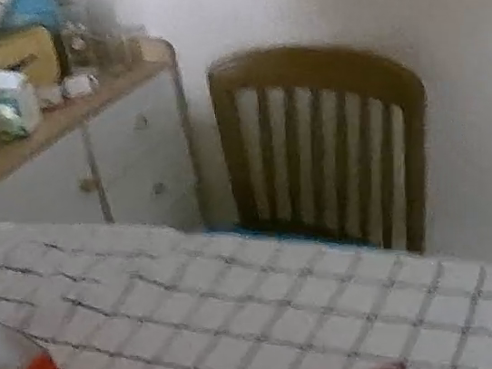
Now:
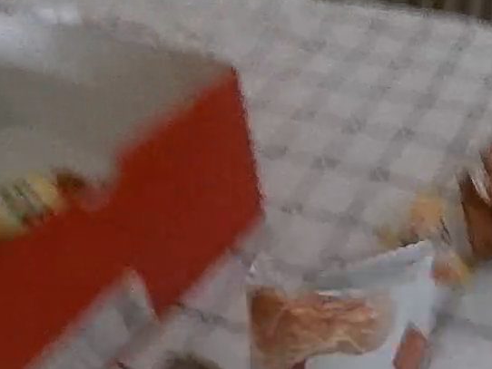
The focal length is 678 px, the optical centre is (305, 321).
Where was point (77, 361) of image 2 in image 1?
out of view
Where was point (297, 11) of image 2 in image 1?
[165, 246]
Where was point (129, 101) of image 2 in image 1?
out of view
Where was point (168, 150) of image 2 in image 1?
out of view
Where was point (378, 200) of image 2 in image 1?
out of view
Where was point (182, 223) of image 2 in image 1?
out of view
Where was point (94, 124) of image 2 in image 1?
out of view
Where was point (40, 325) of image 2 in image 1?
out of view
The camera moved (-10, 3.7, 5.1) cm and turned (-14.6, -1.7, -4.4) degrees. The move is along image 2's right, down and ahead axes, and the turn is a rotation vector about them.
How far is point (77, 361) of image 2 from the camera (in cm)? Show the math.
Match in image 1: out of view, so can't triangulate
Estimated depth ≈ 30.7 cm
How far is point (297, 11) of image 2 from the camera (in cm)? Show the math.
Match in image 1: (165, 246)
Lens distortion: too large to triangulate
Estimated depth ≈ 56.5 cm
